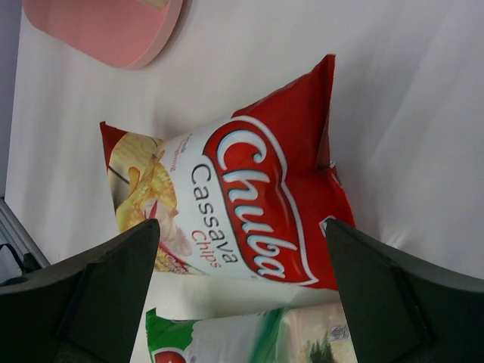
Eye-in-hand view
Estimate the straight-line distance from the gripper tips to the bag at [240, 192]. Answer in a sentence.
The distance from the fingertips to the bag at [240, 192] is 5.0cm.
